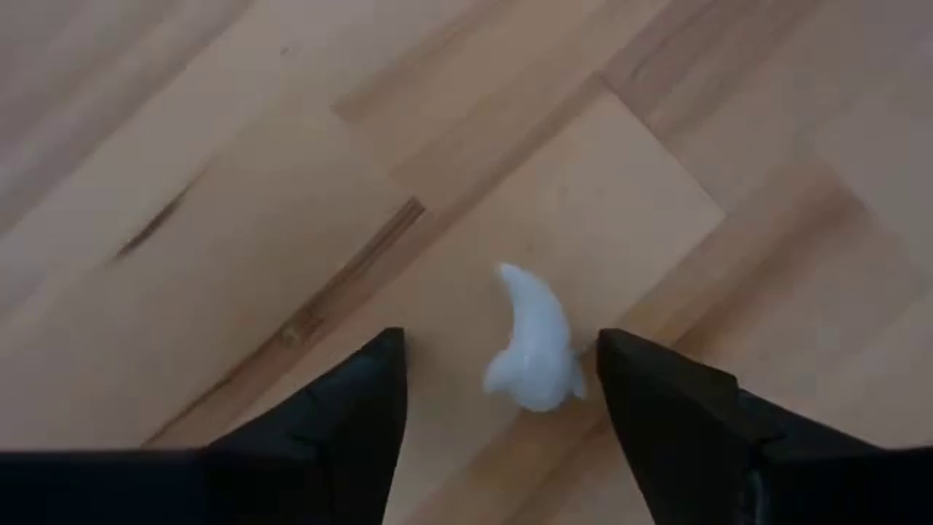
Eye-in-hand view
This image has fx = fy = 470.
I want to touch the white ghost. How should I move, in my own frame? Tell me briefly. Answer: Head 0.004m to the right, 0.003m down and 0.004m back.
